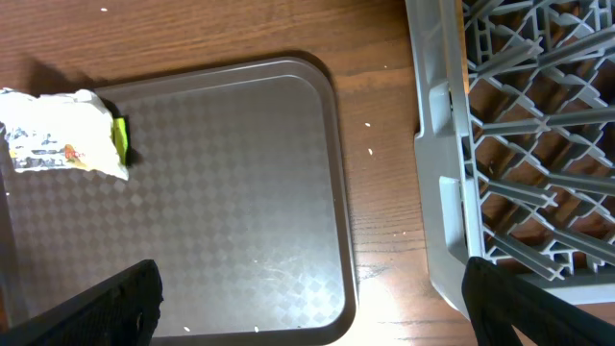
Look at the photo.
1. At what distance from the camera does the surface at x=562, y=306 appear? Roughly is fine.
about 6 cm
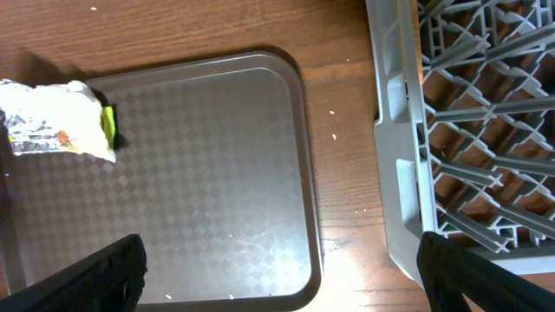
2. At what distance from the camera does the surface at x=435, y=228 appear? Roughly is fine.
about 21 cm
